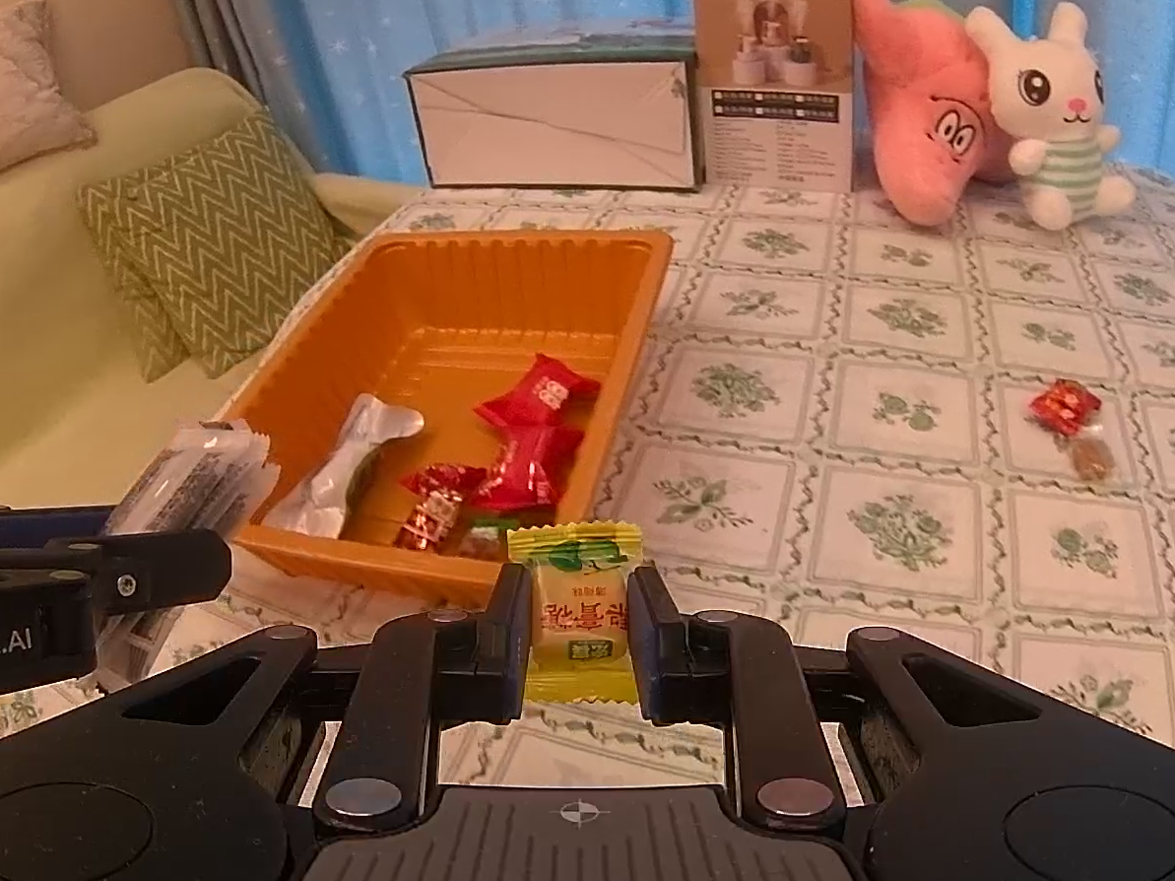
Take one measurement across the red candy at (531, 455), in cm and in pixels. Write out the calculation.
Actual span ~ 4.9 cm
Edges: (510, 510), (544, 423)
Apparent span = sqrt((544 - 510)**2 + (510 - 423)**2) = 93 px
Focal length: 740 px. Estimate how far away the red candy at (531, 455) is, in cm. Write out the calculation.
Distance = focal length * actual span / apparent span = 740 * 4.9 / 93 = 39.0 cm
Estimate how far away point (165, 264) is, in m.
1.097
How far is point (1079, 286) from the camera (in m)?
0.455
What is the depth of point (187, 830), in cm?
4.7
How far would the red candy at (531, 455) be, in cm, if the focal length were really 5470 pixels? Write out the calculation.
Distance = focal length * actual span / apparent span = 5470 * 4.9 / 93 = 288.2 cm
